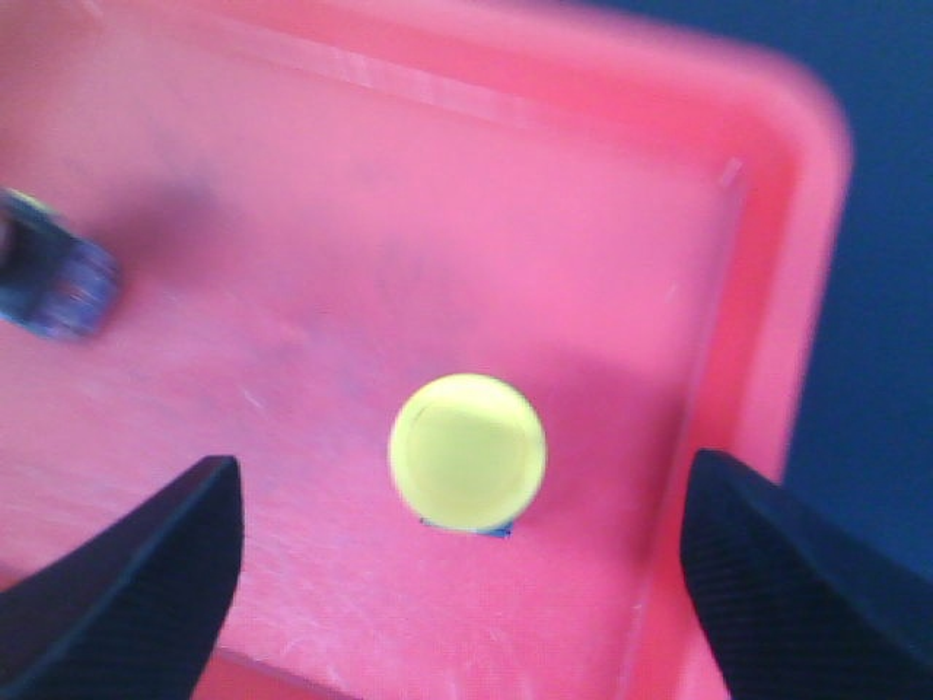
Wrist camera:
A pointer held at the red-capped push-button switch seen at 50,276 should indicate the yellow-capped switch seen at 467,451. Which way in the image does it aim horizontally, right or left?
right

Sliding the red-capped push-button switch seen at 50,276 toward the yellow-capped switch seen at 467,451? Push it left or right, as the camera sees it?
right

